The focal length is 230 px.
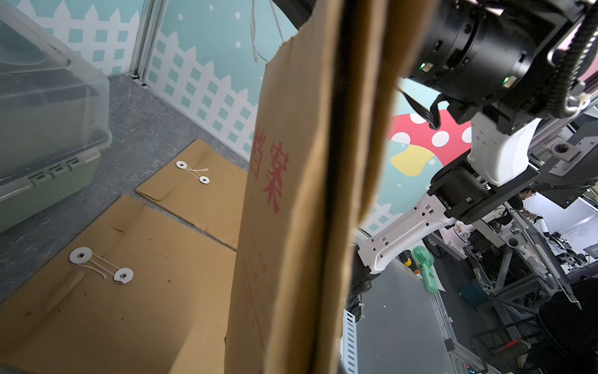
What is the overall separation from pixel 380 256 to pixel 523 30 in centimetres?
42.4

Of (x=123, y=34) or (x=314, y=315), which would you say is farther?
(x=123, y=34)

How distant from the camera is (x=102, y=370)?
11.68 inches

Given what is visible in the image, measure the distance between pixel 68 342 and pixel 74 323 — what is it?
0.020 m

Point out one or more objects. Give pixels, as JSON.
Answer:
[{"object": "bag", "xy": [292, 224]}]

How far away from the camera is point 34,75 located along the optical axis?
244 mm

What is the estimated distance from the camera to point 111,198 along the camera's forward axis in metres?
0.426

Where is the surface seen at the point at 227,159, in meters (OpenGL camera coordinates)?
(-0.212, 0.079, -0.684)

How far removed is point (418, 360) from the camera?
62.3 centimetres

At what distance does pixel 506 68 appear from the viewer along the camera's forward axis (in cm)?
14.9

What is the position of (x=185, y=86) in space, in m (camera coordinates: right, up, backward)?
(-0.364, 0.305, -0.725)

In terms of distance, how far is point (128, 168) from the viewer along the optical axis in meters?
0.480

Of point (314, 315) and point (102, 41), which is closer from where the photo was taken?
point (314, 315)

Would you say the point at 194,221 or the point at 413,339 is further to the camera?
the point at 413,339

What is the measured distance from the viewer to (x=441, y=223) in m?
0.424

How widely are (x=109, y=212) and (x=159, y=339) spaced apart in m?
0.217

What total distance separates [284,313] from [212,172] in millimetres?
590

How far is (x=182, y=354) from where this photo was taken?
0.350 m
